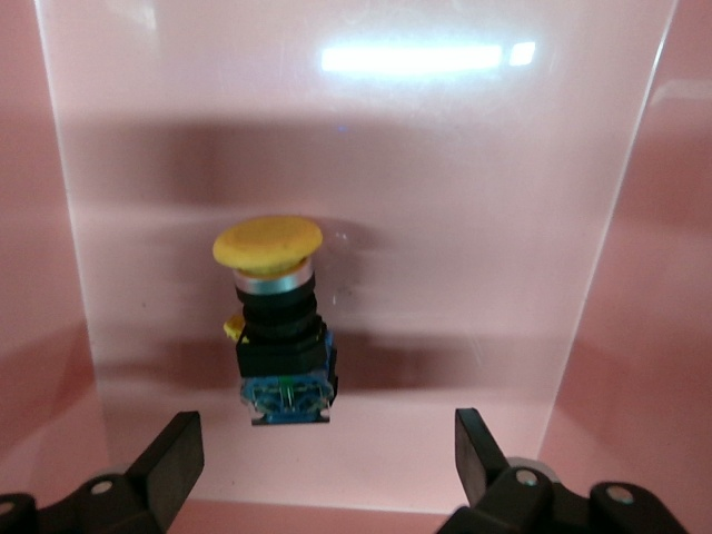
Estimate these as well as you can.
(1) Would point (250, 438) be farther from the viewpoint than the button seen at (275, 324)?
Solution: yes
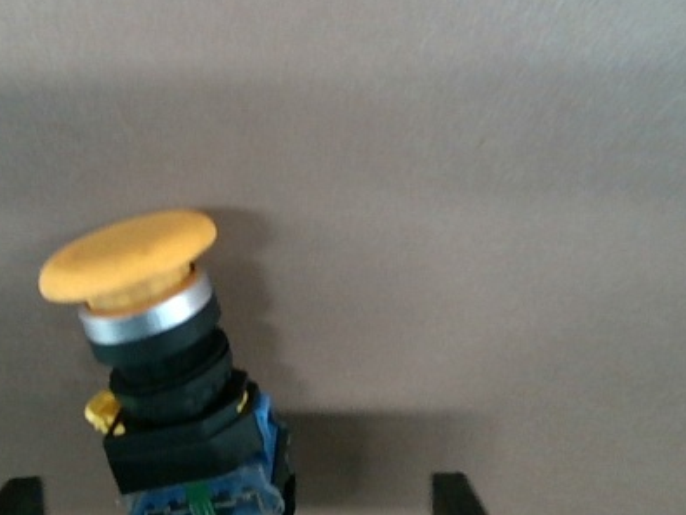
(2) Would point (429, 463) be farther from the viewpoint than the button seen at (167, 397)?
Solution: yes
